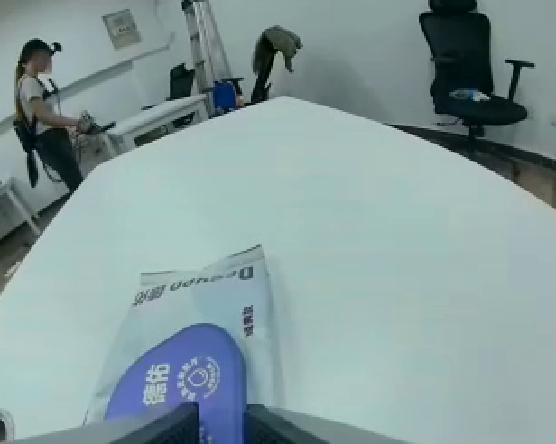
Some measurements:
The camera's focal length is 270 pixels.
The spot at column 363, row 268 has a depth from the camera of 20.6 centimeters.
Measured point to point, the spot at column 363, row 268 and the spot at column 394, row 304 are 3.9 centimeters apart.
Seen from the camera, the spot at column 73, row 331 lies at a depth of 18.5 centimeters.
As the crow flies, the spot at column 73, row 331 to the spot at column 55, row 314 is 4.6 centimeters.
